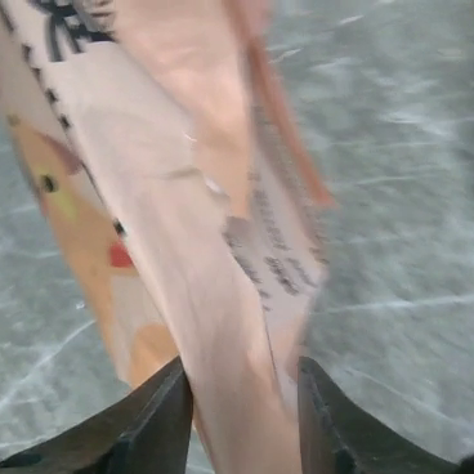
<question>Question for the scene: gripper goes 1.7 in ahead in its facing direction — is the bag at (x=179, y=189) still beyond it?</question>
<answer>No</answer>
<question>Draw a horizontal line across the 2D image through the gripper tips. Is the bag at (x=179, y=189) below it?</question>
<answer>No</answer>
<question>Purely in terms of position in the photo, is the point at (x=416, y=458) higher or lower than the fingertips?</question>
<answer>Lower</answer>
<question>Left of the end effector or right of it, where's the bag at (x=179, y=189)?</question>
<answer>Left</answer>
